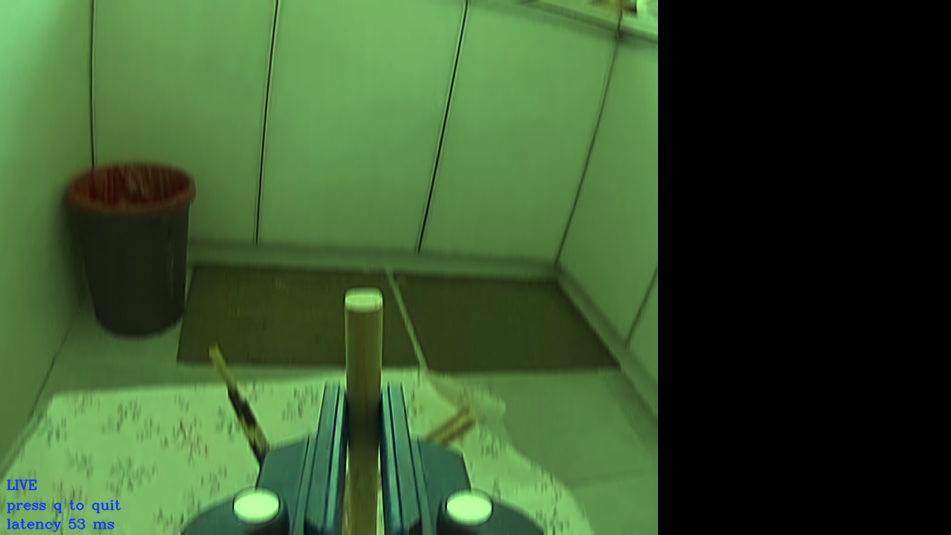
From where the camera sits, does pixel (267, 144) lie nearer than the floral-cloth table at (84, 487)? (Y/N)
N

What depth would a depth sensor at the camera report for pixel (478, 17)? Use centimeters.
around 105.6 centimetres

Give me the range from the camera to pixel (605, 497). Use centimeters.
around 80.5 centimetres

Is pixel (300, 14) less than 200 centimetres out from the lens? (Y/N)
Y

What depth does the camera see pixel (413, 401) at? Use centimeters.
around 61.3 centimetres

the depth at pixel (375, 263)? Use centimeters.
around 138.2 centimetres

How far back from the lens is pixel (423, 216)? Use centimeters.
around 130.2 centimetres

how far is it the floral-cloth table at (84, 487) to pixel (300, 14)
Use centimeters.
around 94.4 centimetres

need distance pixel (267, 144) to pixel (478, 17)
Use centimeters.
around 54.1 centimetres

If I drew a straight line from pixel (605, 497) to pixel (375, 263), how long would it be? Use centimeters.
around 80.0 centimetres

